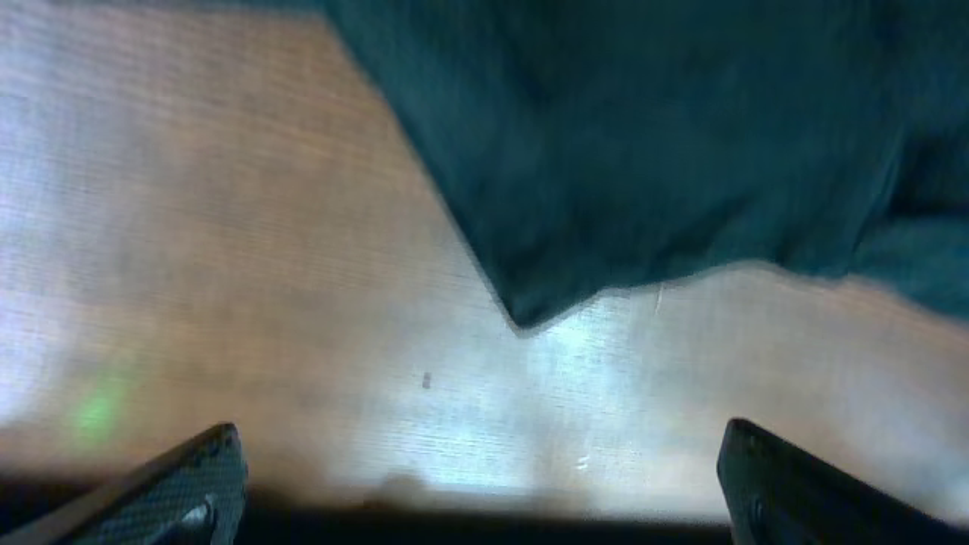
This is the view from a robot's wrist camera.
hand lateral shift for the dark cloth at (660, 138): 1.7 inches right
fingers to the dark cloth forward along the tool axis: 2.1 inches
